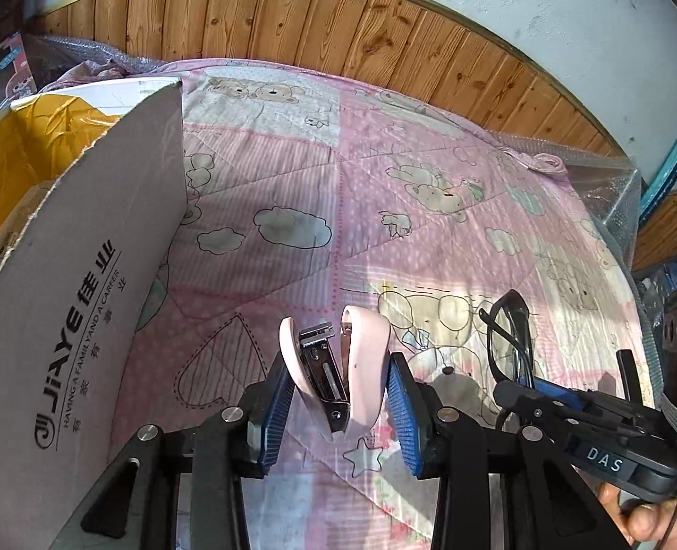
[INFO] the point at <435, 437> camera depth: 2.6 in
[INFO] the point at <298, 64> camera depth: 17.0 in
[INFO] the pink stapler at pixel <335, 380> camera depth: 4.2 in
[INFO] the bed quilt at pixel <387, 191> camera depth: 12.2 in
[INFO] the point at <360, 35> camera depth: 15.1 in
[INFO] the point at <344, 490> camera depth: 5.7 in
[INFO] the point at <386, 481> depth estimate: 6.0 in
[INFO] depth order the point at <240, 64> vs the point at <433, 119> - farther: the point at <433, 119>
